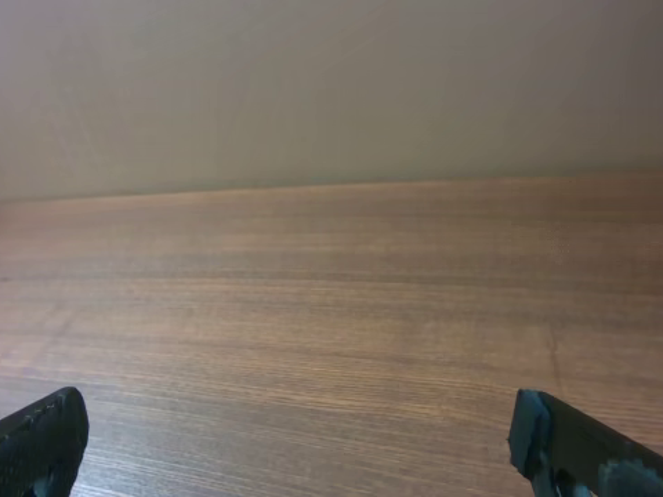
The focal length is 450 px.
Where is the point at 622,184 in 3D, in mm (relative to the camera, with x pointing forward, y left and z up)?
(526, -330, 73)

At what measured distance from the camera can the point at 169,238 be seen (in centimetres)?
57.5

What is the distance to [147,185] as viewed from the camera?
72.8 cm

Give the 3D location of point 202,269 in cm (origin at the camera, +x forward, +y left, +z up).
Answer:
(49.5, 14.5, -2.4)

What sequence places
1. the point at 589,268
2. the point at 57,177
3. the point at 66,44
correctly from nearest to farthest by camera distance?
the point at 589,268, the point at 66,44, the point at 57,177

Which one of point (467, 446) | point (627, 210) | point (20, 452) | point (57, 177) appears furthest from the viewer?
point (57, 177)

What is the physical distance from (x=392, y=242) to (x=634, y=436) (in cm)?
27.4

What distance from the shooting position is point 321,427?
301 mm

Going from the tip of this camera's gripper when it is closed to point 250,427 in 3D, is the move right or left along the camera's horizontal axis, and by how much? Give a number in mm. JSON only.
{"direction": "left", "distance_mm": 51}

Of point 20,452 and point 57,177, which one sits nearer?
point 20,452

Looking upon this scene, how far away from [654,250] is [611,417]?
0.20 m

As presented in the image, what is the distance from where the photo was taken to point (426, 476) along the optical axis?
0.26m

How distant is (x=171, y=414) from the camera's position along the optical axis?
32.6 cm

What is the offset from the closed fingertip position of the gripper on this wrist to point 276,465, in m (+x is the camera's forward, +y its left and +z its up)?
(0.185, 0.029, -0.103)

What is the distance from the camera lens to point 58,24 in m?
0.61

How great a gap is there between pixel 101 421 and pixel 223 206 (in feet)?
1.19

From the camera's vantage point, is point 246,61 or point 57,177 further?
point 57,177

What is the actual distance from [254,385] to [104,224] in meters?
0.44

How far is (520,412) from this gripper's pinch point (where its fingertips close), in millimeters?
45

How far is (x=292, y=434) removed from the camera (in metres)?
0.30

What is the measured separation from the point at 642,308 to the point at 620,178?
0.24 m

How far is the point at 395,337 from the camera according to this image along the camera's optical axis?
0.36 metres

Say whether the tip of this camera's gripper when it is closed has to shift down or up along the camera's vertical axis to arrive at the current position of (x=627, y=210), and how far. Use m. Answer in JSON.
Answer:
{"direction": "up", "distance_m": 0.074}

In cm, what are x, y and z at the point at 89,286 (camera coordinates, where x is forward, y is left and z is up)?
(50.0, 28.0, -4.4)

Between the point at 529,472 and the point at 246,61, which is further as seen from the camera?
the point at 246,61

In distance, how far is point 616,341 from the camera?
0.33 meters

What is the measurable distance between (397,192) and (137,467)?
0.43m
